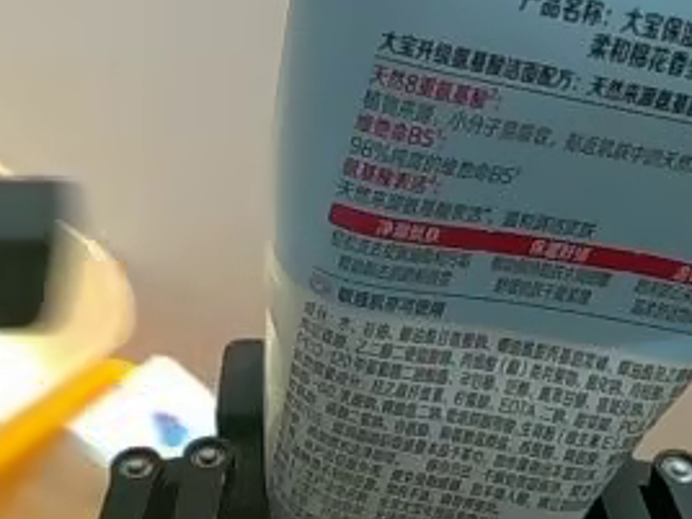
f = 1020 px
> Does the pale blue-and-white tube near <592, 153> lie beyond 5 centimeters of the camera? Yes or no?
yes
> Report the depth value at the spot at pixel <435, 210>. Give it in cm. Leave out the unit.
10.8
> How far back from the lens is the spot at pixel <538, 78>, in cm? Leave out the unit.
9.6
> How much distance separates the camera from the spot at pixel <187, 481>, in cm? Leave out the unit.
14.8
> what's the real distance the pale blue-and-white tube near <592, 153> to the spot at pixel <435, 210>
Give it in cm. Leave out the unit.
1.7
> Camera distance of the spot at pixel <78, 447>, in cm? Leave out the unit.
34.6
